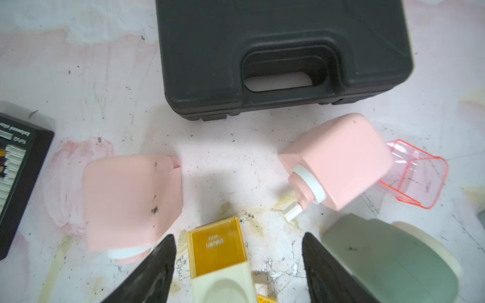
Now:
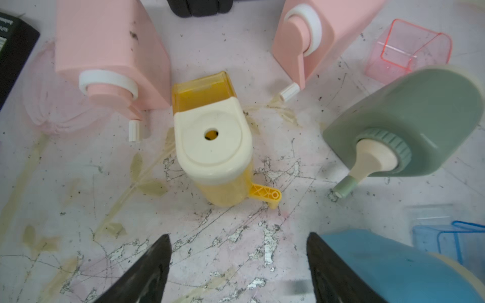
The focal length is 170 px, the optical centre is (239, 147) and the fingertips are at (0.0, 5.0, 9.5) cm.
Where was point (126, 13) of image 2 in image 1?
[146, 189]
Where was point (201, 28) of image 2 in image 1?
[211, 128]
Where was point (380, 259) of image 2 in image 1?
out of view
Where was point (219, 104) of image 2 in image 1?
[231, 270]
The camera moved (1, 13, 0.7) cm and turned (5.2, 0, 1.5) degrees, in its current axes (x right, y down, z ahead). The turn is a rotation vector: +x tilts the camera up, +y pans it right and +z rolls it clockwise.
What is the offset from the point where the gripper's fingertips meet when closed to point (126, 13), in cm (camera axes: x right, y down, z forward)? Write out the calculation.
Same point in image 1: (146, 189)
Lens distortion: small
Corrected for the turn = (146, 189) rotated by (-5.2, 0, -1.5) degrees = (145, 208)
Shift in y = 208 − 13 = 195 px
Pixels from centre = 208 − 147 = 61 px
Depth = (focal length × move down − pixels from centre × move ahead) / shift = (170 × 13 − 61 × 0.7) / 195 = (2210 − 42.7) / 195 = 2167.3 / 195 = 11.1 cm
Right of the camera ≈ -7.4 cm
Down from the camera ≈ -8.2 cm
From the fingertips = (right, down, depth) − fingertips = (-7.4, -8.2, 11.1) − (0.0, 5.0, 9.5) = (-7.4, -13.2, 1.6) cm
Between the fingers? no
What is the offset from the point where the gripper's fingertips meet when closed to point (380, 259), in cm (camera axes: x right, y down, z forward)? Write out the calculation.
Same point in image 1: out of view, so can't triangulate
Depth ≈ 11.2 cm
Right of the camera ≈ 9.3 cm
Down from the camera ≈ 7.0 cm
From the fingertips = (right, down, depth) − fingertips = (9.3, 7.0, 11.2) − (0.0, 5.0, 9.5) = (9.3, 2.0, 1.7) cm
Between the fingers? no
